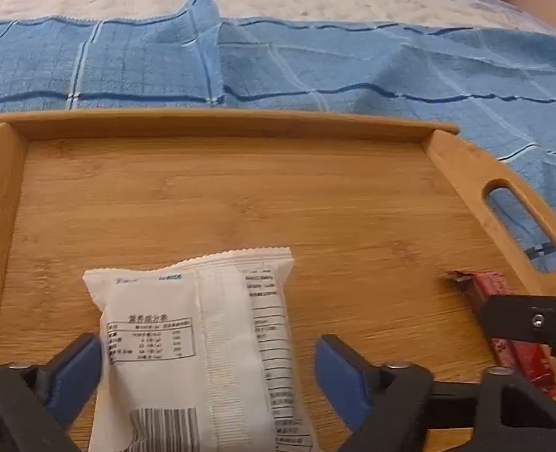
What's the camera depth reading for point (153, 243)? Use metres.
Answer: 0.232
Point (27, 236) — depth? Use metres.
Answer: 0.215
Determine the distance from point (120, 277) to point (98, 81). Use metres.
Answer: 0.222
